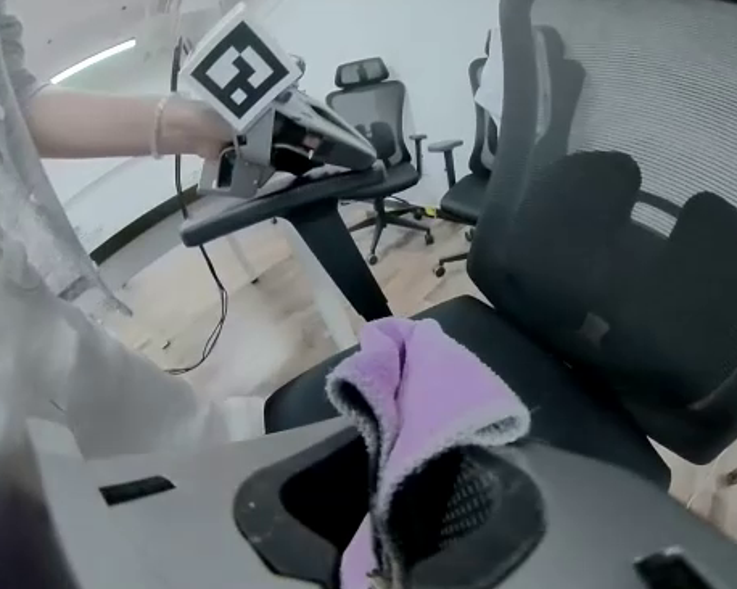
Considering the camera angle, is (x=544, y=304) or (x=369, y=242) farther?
(x=369, y=242)

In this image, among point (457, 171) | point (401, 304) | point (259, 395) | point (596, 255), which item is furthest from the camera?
point (457, 171)

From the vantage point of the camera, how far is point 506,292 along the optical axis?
363 millimetres

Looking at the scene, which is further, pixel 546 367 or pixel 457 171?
pixel 457 171

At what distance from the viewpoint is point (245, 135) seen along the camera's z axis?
17.4 centimetres

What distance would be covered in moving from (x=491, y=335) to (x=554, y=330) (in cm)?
10.7

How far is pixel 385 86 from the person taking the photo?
1.28 meters

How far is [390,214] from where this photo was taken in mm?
1542

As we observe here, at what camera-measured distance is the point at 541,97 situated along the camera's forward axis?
0.21 meters

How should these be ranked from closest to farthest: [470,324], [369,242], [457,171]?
[470,324] → [457,171] → [369,242]

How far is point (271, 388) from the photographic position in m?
0.97

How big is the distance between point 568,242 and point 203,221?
16.25 inches

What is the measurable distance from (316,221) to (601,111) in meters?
0.36

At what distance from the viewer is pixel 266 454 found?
67 mm

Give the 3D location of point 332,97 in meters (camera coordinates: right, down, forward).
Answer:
(-0.277, -1.303, 1.375)

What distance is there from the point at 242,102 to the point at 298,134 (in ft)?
0.18

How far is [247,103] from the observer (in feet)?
0.52

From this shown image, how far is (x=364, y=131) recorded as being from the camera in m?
1.45

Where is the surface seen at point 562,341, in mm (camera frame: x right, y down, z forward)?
(291, 73, 297)

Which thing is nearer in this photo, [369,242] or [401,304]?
[401,304]

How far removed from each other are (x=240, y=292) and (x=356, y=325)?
91.9cm

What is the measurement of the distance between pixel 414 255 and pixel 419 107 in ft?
3.09

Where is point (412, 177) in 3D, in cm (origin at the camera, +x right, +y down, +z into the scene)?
(22.3, -62.3, 121.0)
